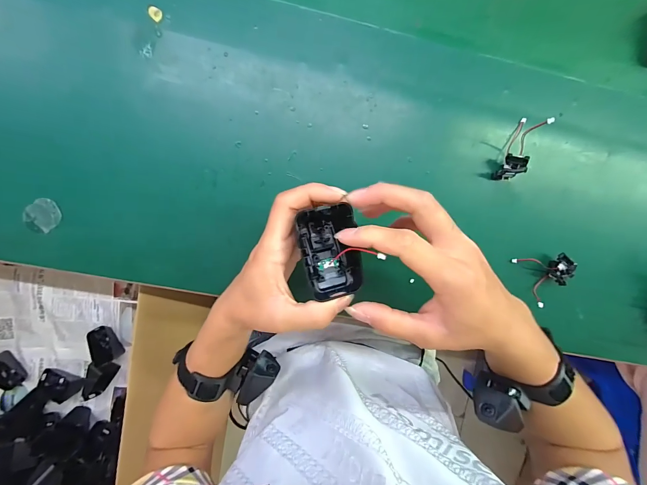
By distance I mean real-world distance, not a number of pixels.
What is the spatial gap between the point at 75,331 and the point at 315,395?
51.8 centimetres

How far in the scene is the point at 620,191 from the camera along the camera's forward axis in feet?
1.129

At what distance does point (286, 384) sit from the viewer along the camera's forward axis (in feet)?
1.270

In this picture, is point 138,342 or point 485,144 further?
point 138,342

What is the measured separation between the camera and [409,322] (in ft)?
0.712

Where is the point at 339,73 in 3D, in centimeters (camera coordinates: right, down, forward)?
(1.6, -16.7, 29.8)

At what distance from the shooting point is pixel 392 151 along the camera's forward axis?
0.316 metres

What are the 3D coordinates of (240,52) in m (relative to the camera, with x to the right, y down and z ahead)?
(-0.080, -0.182, 0.289)

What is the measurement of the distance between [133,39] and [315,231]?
0.252 m

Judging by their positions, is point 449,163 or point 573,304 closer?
point 449,163

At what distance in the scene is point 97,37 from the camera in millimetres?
282

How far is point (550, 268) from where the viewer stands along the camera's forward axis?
34.0 centimetres

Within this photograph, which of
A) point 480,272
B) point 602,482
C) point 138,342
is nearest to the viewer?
point 480,272

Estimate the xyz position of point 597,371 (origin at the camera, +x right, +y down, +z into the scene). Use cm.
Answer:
(63.1, 29.7, 69.0)

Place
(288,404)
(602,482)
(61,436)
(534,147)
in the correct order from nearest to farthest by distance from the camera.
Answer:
(602,482) < (534,147) < (288,404) < (61,436)

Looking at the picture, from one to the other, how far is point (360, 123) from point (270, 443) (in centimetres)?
35.0

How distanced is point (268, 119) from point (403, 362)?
0.340 m

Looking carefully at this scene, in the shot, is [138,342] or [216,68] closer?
[216,68]

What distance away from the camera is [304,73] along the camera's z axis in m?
0.297

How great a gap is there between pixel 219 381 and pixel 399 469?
184 millimetres

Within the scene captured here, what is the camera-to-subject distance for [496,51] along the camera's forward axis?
3.762 feet

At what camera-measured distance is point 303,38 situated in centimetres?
29.2

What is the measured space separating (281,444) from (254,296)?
0.627 feet
